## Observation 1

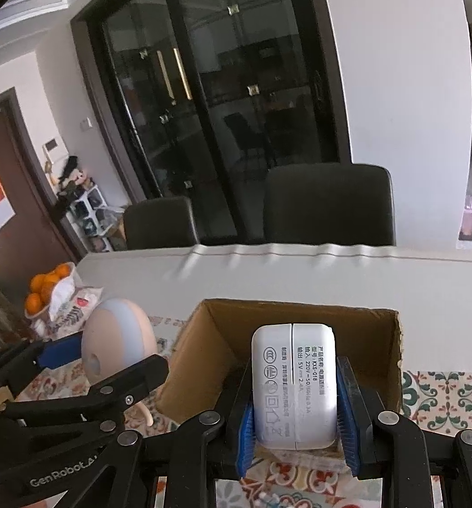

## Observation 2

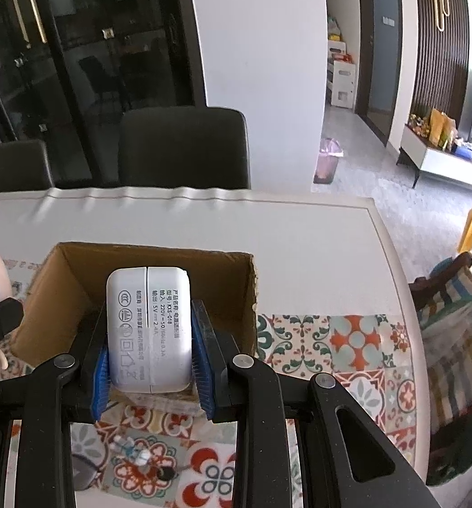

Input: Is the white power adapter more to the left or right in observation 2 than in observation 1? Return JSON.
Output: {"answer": "left"}
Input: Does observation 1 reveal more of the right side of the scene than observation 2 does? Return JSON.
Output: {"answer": "no"}
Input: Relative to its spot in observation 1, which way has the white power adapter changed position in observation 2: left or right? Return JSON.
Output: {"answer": "left"}
